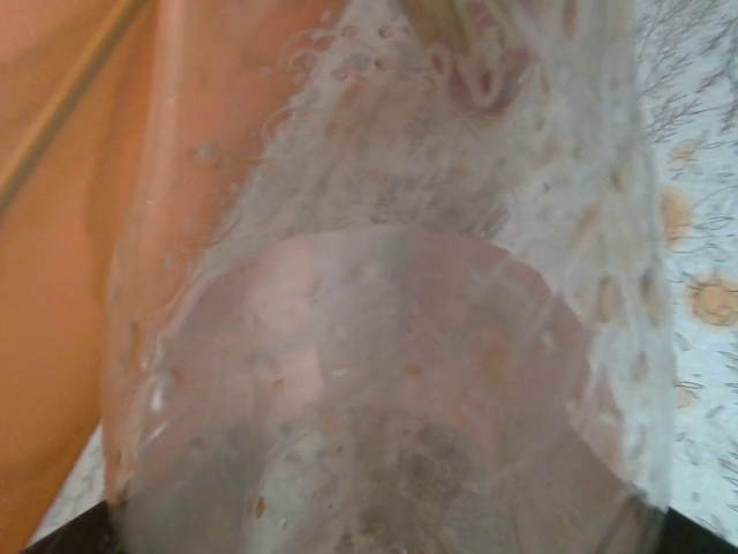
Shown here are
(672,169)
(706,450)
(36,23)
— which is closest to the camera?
(706,450)

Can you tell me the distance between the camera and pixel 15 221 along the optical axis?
1.460ft

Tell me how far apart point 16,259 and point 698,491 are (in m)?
0.569

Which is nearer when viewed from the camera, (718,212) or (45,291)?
(718,212)

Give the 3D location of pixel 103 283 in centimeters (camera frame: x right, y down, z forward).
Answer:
(-30.5, 0.8, 51.1)

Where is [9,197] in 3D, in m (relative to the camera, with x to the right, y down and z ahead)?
(-0.354, -0.077, 0.438)

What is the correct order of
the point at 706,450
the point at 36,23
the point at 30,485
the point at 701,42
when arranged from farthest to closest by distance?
the point at 30,485 > the point at 36,23 > the point at 701,42 > the point at 706,450

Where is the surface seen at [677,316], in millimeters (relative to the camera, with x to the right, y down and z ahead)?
(138, 18, 199)

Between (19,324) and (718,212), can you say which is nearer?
(718,212)

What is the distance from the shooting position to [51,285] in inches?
18.77

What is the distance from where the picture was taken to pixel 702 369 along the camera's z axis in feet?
0.607

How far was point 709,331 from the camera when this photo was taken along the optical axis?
0.189 m

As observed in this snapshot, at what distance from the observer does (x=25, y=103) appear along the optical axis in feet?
1.414

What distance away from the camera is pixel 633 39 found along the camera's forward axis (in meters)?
0.278

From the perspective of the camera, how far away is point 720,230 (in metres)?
0.204

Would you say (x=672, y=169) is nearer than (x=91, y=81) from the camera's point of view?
Yes

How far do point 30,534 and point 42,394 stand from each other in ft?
0.552

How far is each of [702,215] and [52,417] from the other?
622mm

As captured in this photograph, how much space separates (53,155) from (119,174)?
6.3cm

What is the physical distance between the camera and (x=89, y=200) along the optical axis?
1.589 ft

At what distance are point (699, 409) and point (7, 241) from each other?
568 millimetres

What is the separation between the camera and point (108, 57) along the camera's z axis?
469mm

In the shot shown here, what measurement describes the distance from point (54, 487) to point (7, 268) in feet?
0.862
